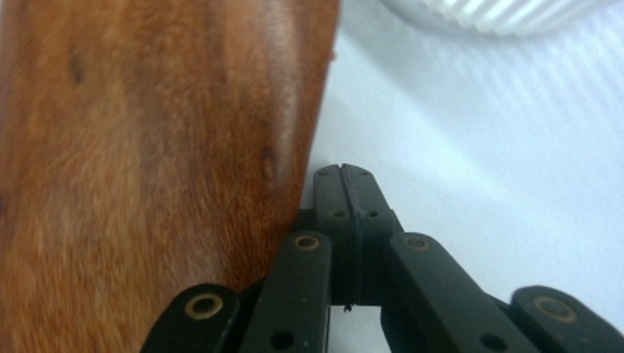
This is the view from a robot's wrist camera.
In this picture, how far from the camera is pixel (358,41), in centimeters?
Around 12.0 centimeters.
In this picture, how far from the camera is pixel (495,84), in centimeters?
Around 12.0 centimeters.
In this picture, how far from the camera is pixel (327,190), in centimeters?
Around 8.8 centimeters.
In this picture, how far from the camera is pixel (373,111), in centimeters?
Around 11.9 centimeters.
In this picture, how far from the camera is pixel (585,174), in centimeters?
Around 11.8 centimeters.
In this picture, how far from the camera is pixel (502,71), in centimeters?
Around 12.0 centimeters.
